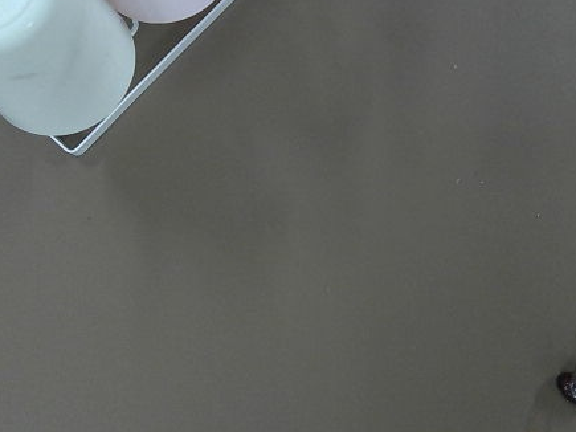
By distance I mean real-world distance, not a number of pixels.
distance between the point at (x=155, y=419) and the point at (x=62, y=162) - 166 mm.
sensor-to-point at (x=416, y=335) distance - 388 mm.
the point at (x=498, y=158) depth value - 395 mm.
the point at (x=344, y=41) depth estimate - 390 mm.
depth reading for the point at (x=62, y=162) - 376 mm.
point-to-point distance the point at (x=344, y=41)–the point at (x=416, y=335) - 190 mm.
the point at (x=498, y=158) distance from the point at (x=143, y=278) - 235 mm.
